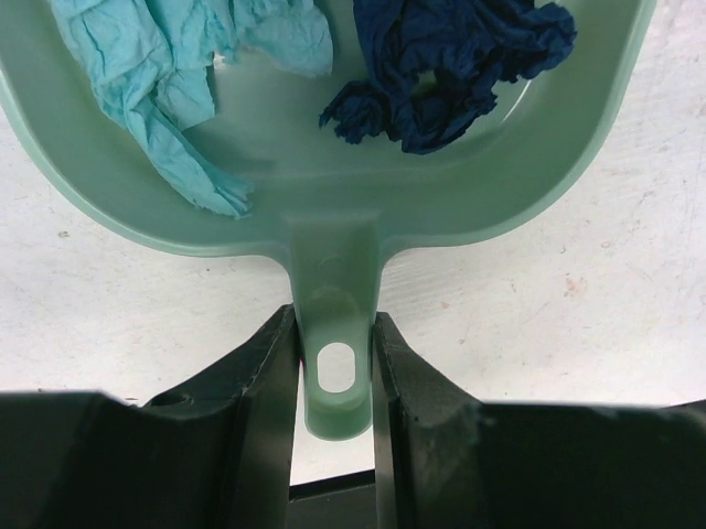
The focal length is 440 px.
- In this photo, does the mint-green dustpan seen at (331,209) lie less than 6.4 inches from the point the shot was taken from? Not visible? Then just say "none".
- yes
- Has pixel (455,249) got more than 10 inches of space between it and the camera?
- no
